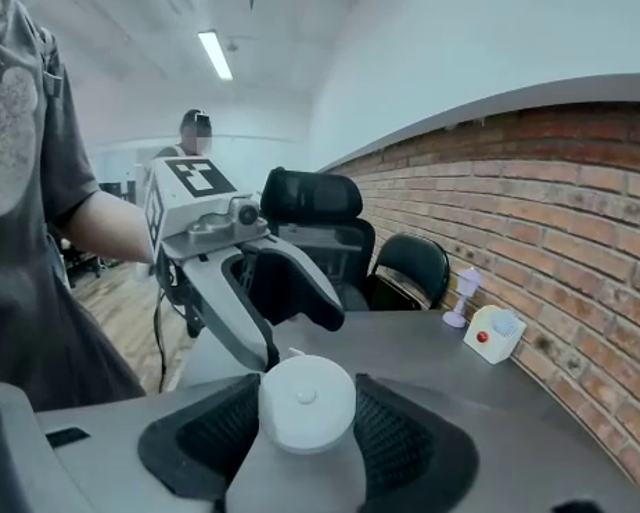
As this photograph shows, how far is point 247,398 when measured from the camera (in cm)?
7.9

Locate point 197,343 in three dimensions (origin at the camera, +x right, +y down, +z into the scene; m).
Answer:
(-0.270, 0.190, 0.397)

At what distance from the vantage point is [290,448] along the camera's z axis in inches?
2.89

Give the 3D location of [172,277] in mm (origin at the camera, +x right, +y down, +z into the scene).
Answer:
(-122, 17, 149)

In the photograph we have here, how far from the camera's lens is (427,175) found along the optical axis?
0.883 meters

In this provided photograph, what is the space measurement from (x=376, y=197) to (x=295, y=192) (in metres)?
0.851

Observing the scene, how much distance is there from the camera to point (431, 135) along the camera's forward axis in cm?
83.8

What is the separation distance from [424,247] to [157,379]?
1.666 metres

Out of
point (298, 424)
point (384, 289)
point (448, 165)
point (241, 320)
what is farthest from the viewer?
point (384, 289)

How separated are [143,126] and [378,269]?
175.18 inches

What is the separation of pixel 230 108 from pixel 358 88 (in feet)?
9.483

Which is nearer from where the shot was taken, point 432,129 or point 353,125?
point 432,129

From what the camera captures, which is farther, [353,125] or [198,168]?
[353,125]

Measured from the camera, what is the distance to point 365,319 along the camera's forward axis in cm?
58.9

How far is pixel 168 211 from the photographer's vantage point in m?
0.126

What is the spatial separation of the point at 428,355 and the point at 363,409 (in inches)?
18.80

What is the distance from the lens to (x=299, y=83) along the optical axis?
121.97 inches

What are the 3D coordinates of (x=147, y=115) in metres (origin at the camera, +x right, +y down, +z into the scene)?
(-2.974, -2.539, 2.630)

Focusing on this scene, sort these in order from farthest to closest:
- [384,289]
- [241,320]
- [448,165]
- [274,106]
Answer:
[274,106] > [384,289] > [448,165] > [241,320]

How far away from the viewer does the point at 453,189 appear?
0.729m

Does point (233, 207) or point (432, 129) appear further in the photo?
point (432, 129)

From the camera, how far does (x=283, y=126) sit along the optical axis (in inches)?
137.70

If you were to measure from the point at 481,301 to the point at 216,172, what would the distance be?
0.769 metres
